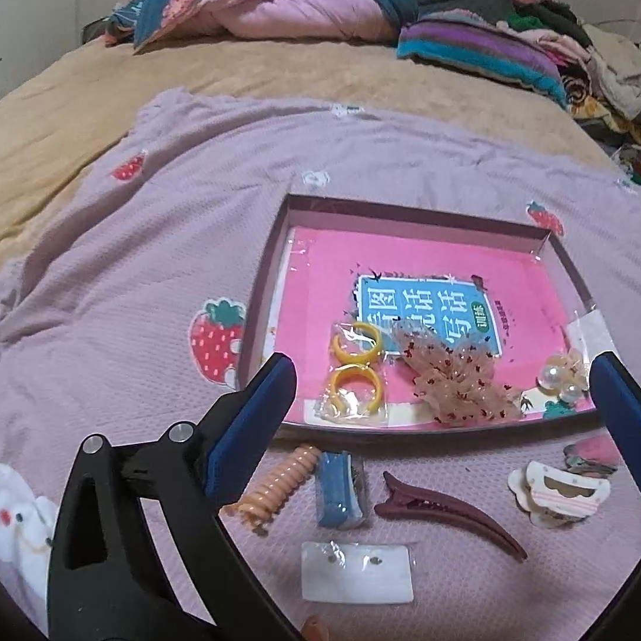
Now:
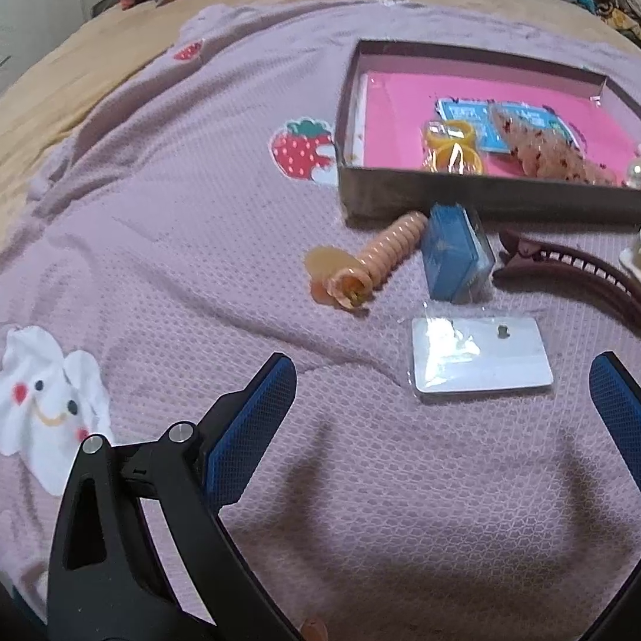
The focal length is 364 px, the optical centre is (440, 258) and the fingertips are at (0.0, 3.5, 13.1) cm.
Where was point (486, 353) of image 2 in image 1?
[360, 576]
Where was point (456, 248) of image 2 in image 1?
[334, 506]
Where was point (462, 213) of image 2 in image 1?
[347, 462]
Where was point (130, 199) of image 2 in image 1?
[71, 360]
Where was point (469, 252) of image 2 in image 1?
[345, 508]
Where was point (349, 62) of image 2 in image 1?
[274, 222]
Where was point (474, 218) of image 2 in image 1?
[356, 468]
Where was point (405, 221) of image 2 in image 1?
[299, 455]
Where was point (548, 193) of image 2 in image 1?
[436, 436]
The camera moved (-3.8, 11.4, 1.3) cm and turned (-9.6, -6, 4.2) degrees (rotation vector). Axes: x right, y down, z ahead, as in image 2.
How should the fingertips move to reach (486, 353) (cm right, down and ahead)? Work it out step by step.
Match in image 1: (360, 576)
Lens distortion: too large to triangulate
Estimated depth ≈ 16.5 cm
Right of the camera = (x − centre x) × depth ÷ focal length = (486 − 440) × 16.5 ÷ 364 = 2.1 cm
Down from the camera = (y − centre y) × depth ÷ focal length = (353 − 258) × 16.5 ÷ 364 = 4.3 cm
Offset = (right, down, depth) − fingertips = (2.1, 4.3, 16.5) − (0.0, 3.5, 13.1) = (2.1, 0.8, 3.4) cm
Between the fingers? no
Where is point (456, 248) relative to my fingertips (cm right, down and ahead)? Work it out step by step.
Match in image 1: (334, 506)
Lens distortion: too large to triangulate
Estimated depth ≈ 17.0 cm
Right of the camera = (x − centre x) × depth ÷ focal length = (456 − 440) × 17.0 ÷ 364 = 0.7 cm
Down from the camera = (y − centre y) × depth ÷ focal length = (248 − 258) × 17.0 ÷ 364 = -0.5 cm
Offset = (right, down, depth) − fingertips = (0.7, -0.5, 17.0) − (0.0, 3.5, 13.1) = (0.7, -4.0, 3.9) cm
Between the fingers? no
